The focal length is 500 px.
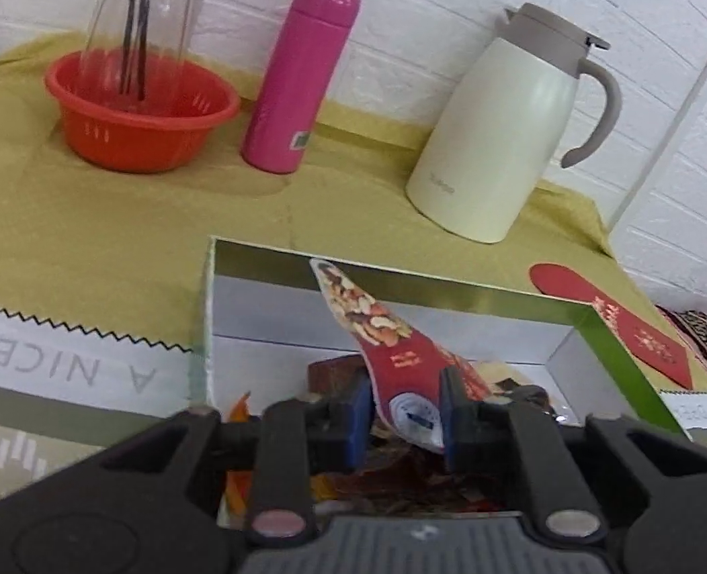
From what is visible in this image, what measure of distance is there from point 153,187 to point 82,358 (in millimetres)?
188

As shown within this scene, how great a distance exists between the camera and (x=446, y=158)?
0.516 metres

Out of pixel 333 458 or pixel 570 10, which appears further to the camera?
pixel 570 10

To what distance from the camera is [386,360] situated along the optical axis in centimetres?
16.1

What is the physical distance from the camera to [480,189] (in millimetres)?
511

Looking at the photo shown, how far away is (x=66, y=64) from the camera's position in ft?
1.195

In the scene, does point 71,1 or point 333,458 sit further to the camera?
point 71,1

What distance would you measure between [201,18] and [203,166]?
0.171 m

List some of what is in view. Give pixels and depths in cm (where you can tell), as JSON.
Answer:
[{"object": "green box", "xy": [620, 353], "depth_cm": 32.3}, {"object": "pink flask", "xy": [301, 72], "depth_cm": 43.4}, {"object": "orange basket", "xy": [142, 125], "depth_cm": 33.9}, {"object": "yellow cloth", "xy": [42, 213], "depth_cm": 30.8}, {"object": "cream thermos jug", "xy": [501, 131], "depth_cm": 47.7}, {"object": "red envelope", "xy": [614, 312]}]

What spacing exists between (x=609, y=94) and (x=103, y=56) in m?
0.479

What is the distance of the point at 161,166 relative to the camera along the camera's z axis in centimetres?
39.6

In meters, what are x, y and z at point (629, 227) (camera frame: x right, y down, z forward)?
(0.457, -0.096, 0.740)

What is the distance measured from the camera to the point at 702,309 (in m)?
0.893

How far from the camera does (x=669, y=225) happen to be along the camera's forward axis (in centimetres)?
75.5

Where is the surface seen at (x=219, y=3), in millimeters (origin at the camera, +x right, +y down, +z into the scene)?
(-152, -292, 453)

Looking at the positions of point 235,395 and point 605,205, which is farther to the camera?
point 605,205

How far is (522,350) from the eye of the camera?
14.27 inches
